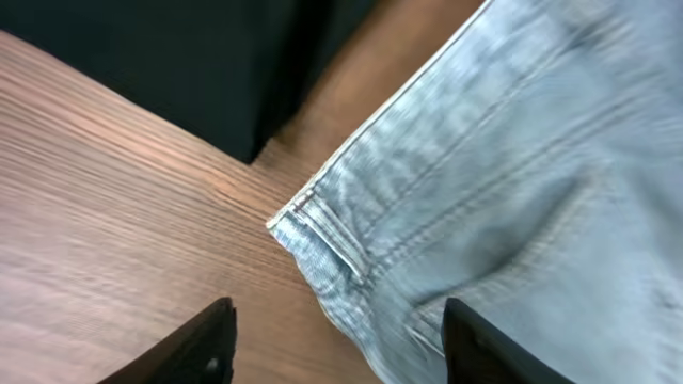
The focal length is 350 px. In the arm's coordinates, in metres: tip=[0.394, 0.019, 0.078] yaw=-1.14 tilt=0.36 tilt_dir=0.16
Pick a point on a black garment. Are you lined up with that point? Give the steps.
Black garment: at (217, 62)
Where the gripper would land: (323, 241)
Offset right in the image ≈ -0.042 m
Offset up in the image ≈ 0.079 m
Image right, in the arm's axes = (cos(yaw), sin(yaw)) = (cos(-1.14), sin(-1.14)) = (0.418, -0.909)
Image up, in the arm's axes = (-sin(yaw), cos(yaw)) = (0.909, 0.418)
Move = offset right × image right + offset up × image up = -0.042 × (0.418, -0.909) + 0.079 × (0.909, 0.418) = (0.054, 0.071) m
New position = tip + move = (0.394, 0.019) + (0.054, 0.071) = (0.448, 0.090) m
Distance to move = √(0.054² + 0.071²) = 0.089 m
Lined up (within 0.02 m)? 0.089 ≥ 0.02, so no
